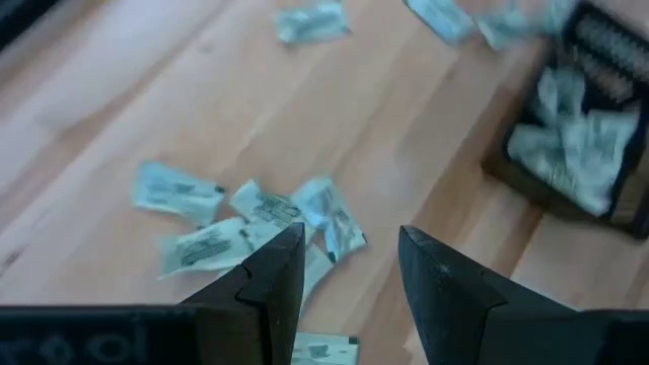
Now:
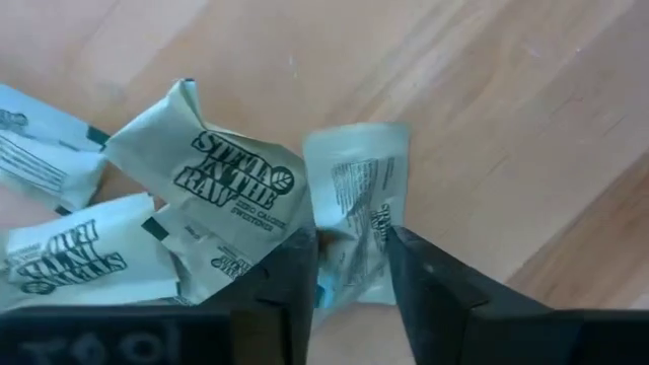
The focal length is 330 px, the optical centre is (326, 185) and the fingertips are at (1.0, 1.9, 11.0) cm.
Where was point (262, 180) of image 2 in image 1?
[285, 211]
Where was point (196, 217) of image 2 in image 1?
[259, 227]
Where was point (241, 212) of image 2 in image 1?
[278, 225]
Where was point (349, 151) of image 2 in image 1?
[311, 193]
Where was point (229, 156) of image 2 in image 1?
[272, 202]
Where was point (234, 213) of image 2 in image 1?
[275, 225]
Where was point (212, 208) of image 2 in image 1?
[265, 223]
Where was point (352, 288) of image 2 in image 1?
[343, 246]
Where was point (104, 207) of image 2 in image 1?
[221, 223]
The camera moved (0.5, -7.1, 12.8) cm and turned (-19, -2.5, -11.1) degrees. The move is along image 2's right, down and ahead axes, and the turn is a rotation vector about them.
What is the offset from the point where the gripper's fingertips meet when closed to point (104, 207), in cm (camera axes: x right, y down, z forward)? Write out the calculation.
Match in image 1: (221, 223)
Lens distortion: small
With the camera's turn undone = (221, 223) rotated by (19, 2.5, 11.1) degrees = (239, 93)
Shift in x = 239 - 104 = 135 px
Pixels from centre = 239 - 326 = -87 px
Depth = (focal length × move right - pixels from centre × move ahead) / shift = (330 × 0.5 - (-87) × 12.8) / 135 = (165 - (-1113.6)) / 135 = 1278.6 / 135 = 9.5 cm
Right of the camera = (x - centre x) × depth / focal length = (104 - 326) × 9.5 / 330 = -6.4 cm
Down from the camera = (y - centre y) × depth / focal length = (207 - 185) × 9.5 / 330 = 0.6 cm
From the fingertips = (right, down, depth) - fingertips = (-6.4, 0.6, 9.5) - (1.0, 1.9, 11.0) = (-7.4, -1.3, -1.5) cm
Would the fingertips close on that exact spot? no
